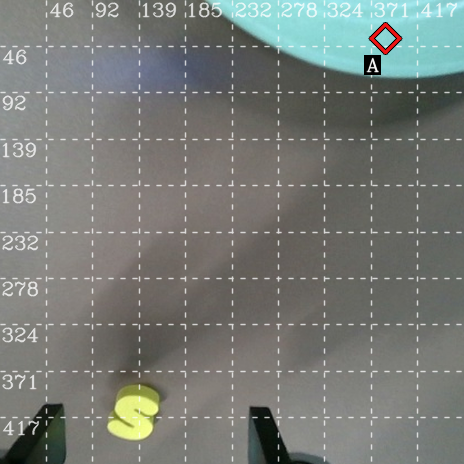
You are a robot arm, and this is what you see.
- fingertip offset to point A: 7.4 cm to the right, 13.6 cm up, 1.2 cm back.
